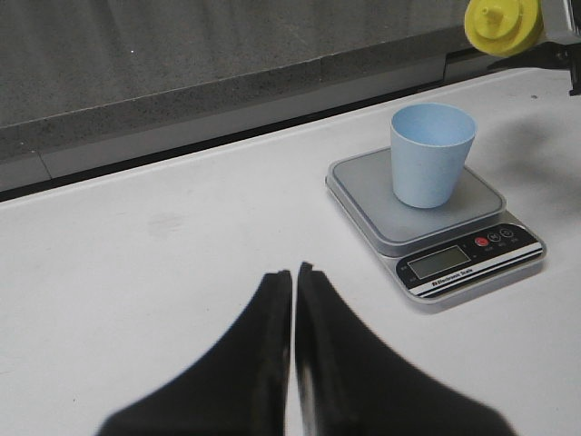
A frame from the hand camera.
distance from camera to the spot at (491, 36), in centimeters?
38.2 cm.

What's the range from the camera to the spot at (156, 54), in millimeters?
Depth: 643 mm.

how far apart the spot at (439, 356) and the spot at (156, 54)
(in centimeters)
Approximately 53.7 cm.

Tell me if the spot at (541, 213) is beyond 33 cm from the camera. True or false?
true

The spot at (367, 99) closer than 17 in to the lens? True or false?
false

